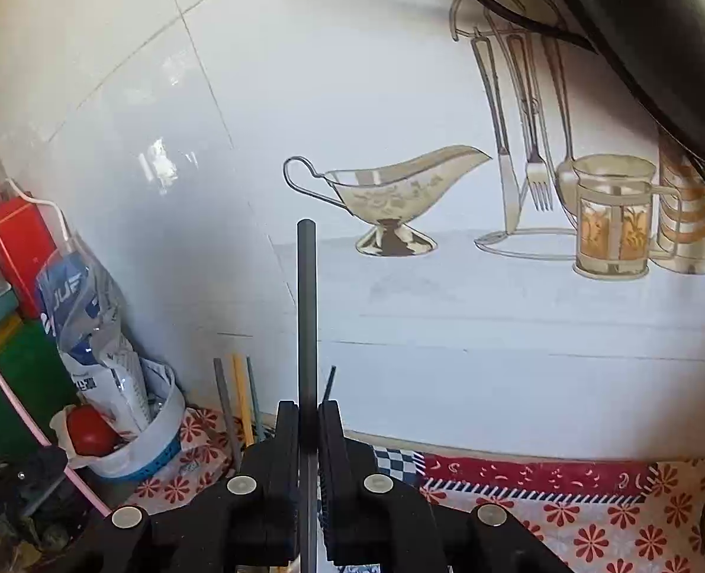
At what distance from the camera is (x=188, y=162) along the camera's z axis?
261 millimetres

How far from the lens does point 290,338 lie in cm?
33.1

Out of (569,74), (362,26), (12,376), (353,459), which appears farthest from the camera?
(12,376)

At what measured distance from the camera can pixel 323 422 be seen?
10.5cm

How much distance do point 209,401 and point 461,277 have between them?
1.323 ft

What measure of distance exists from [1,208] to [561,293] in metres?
0.671

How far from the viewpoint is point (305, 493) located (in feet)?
0.352

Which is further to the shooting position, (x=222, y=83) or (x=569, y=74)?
(x=222, y=83)

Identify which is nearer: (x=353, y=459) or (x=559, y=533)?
(x=353, y=459)

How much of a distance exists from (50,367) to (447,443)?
0.555 m

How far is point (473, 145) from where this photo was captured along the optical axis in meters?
0.185

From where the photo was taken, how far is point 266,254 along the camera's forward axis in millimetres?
287

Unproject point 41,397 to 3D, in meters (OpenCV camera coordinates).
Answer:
(-0.459, 0.157, 0.379)

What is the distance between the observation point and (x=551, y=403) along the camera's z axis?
0.252 meters

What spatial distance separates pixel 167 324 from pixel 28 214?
308mm

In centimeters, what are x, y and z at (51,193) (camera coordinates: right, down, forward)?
(-40.3, -14.3, 36.4)

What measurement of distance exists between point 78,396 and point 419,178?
0.569 metres

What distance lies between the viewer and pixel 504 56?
15.0 cm

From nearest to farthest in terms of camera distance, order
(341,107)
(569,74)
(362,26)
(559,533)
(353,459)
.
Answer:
(353,459) < (569,74) < (362,26) < (341,107) < (559,533)

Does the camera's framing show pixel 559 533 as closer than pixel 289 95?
No

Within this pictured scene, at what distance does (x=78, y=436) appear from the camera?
33.4 cm

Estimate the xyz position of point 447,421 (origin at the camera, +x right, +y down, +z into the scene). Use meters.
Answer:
(0.089, 0.121, 0.311)

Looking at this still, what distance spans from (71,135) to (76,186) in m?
0.069
